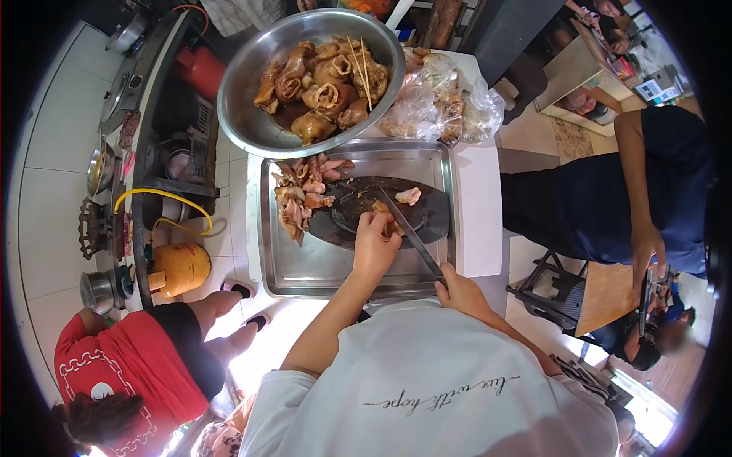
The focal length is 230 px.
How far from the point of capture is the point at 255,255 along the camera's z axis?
0.492 meters

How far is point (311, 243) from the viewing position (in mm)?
504

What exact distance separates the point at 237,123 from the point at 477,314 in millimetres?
630

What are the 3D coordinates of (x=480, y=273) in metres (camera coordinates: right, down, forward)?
(0.263, 0.081, 0.487)

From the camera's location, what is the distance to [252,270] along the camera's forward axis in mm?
508

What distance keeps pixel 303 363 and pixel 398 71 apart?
21.23 inches

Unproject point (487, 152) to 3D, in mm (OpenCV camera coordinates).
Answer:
(287, -202, 469)

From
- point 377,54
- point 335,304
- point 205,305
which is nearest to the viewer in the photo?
point 335,304

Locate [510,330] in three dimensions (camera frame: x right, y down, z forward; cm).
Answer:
(24.8, 15.9, 31.8)

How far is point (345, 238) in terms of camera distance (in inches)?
18.91

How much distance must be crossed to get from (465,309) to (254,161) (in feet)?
1.761

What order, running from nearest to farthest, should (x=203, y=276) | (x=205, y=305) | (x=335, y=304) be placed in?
(x=335, y=304) < (x=205, y=305) < (x=203, y=276)

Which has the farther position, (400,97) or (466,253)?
(466,253)

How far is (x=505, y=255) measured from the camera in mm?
1281

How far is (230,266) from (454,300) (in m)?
1.345

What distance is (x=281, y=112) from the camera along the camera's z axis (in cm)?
48.5

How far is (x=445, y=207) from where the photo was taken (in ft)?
1.556

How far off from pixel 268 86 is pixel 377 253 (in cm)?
45.0

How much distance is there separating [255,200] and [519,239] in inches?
56.85

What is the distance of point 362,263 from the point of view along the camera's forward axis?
0.394m

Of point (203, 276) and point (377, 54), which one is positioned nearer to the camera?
point (377, 54)

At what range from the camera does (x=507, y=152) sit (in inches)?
48.42

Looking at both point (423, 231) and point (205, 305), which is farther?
point (205, 305)
